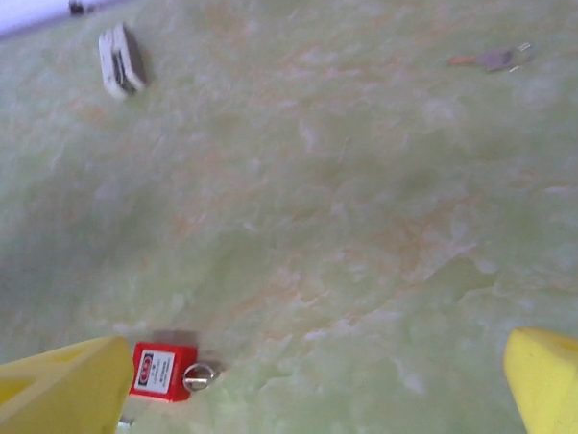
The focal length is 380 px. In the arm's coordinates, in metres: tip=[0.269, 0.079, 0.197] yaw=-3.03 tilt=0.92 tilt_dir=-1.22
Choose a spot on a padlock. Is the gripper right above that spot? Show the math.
Padlock: pixel (163, 370)
Spot straight below the gripper: (397, 369)
Error right in the picture ~ -0.169 m
Error up in the picture ~ 0.004 m
Picture right, in the arm's axes = (cos(yaw), sin(yaw)) = (cos(-3.03), sin(-3.03)) = (-0.994, -0.111)
Picture up, in the arm's axes = (-sin(yaw), cos(yaw)) = (0.111, -0.994)
Move = error right * picture right + error up * picture up = -0.169 * (-0.994, -0.111) + 0.004 * (0.111, -0.994) = (0.168, 0.015) m
New position = tip + move = (0.269, 0.079) + (0.168, 0.015) = (0.437, 0.094) m
Distance to move = sqrt(0.168**2 + 0.015**2) = 0.169 m
Lined up (within 0.02 m)? 0.169 >= 0.02, so no
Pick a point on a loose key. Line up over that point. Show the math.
Loose key: pixel (493, 60)
Spot straight below the gripper: (397, 369)
Error right in the picture ~ 0.112 m
Error up in the picture ~ 0.245 m
Picture right, in the arm's axes = (cos(yaw), sin(yaw)) = (cos(-3.03), sin(-3.03)) = (-0.994, -0.111)
Picture up, in the arm's axes = (-sin(yaw), cos(yaw)) = (0.111, -0.994)
Move = error right * picture right + error up * picture up = 0.112 * (-0.994, -0.111) + 0.245 * (0.111, -0.994) = (-0.084, -0.256) m
New position = tip + move = (0.269, 0.079) + (-0.084, -0.256) = (0.185, -0.177) m
Distance to move = sqrt((-0.084)**2 + (-0.256)**2) = 0.269 m
Lined up to begin with (within 0.02 m)? 0.269 >= 0.02, so no
